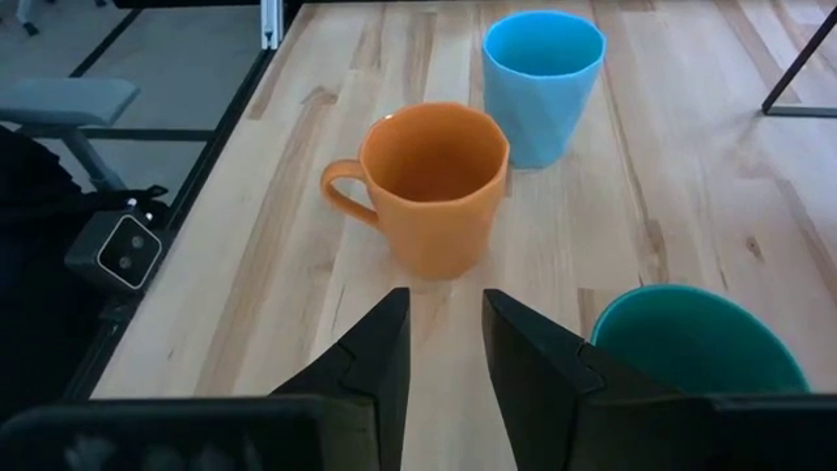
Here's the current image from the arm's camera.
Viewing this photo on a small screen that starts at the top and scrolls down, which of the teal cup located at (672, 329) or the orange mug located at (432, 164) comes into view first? the orange mug
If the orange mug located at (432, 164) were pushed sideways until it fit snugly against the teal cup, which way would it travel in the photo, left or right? right
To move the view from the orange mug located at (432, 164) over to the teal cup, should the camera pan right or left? right
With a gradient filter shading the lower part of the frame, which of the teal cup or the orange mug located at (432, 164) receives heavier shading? the teal cup
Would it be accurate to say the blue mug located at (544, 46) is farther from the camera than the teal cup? yes
